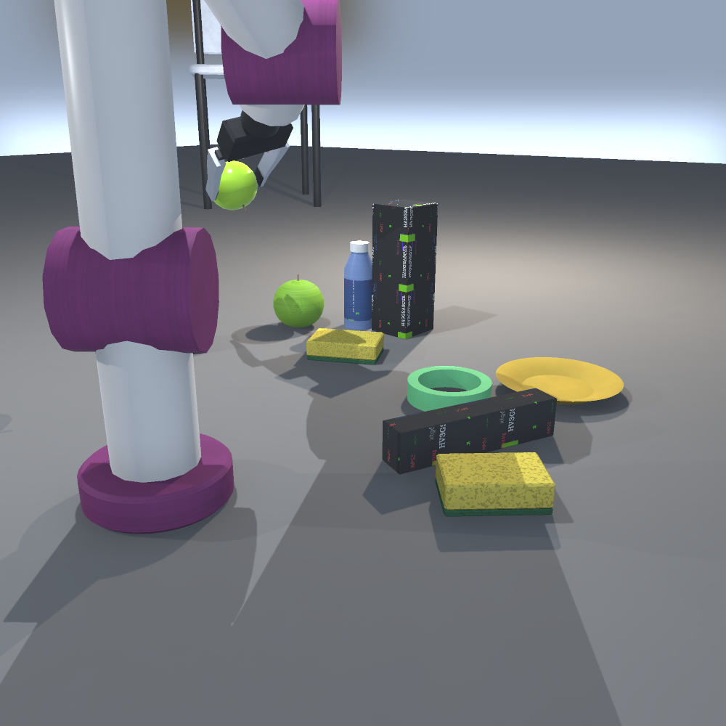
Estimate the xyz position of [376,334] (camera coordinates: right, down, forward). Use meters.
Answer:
(0.019, -0.041, 1.020)

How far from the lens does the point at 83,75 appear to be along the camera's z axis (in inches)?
19.84

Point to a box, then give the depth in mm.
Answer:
(404, 267), 1055 mm

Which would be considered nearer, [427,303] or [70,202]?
[427,303]

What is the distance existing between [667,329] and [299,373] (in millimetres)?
610

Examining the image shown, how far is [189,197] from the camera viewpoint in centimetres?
277.4

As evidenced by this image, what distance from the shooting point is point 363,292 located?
43.83 inches

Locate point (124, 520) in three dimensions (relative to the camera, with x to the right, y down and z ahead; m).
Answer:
(-0.196, 0.129, 0.585)

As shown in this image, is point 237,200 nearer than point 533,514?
No

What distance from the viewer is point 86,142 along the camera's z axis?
0.519m

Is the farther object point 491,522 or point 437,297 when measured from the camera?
point 437,297

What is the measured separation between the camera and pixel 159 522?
1.926 feet

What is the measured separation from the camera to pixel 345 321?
1.142m

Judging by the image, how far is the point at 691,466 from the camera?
0.707 meters

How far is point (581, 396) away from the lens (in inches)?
34.18

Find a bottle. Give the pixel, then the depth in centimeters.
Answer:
(358, 287), 111.0 centimeters

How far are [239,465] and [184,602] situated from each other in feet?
0.685

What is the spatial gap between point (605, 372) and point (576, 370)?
3.6 cm

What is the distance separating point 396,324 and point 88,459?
1.841 feet
